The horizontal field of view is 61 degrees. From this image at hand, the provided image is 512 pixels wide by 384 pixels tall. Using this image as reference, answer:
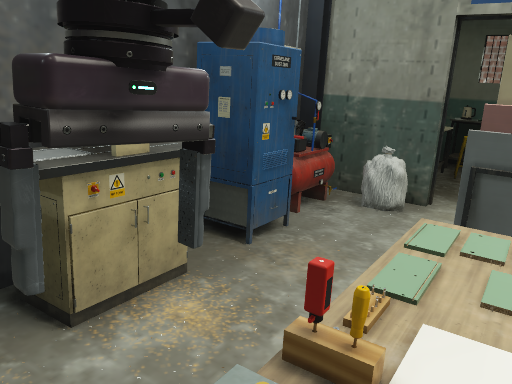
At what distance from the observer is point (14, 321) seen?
232.4 centimetres

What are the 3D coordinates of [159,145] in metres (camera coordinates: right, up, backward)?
(-0.622, 0.300, -2.789)

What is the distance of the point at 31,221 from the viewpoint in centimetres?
23.5

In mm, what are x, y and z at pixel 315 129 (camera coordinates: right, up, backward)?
(665, 699, -4838)

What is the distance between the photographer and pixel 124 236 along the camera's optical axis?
2462 millimetres

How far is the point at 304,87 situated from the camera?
5317 mm

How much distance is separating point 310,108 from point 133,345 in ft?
12.619

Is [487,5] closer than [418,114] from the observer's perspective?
Yes

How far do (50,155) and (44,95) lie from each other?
7.368 feet

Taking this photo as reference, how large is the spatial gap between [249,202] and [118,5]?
10.789 ft

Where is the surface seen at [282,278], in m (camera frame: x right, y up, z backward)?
(0.184, -0.602, -3.009)

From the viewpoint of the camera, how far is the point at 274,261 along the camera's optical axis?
10.781 feet

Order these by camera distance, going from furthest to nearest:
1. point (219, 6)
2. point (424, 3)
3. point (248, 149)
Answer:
point (424, 3) > point (248, 149) > point (219, 6)

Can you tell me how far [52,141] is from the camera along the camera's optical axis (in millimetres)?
223

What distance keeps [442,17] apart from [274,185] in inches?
106.52

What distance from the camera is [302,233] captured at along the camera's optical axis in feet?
12.900

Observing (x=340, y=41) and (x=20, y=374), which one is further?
(x=340, y=41)

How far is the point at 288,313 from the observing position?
2.558 m

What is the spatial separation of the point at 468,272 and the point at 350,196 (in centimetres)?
398.0

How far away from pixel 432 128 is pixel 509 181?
8.329 ft

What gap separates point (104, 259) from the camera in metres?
2.373

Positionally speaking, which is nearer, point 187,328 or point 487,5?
point 187,328

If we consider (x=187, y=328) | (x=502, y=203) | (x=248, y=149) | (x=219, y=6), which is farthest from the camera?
(x=248, y=149)
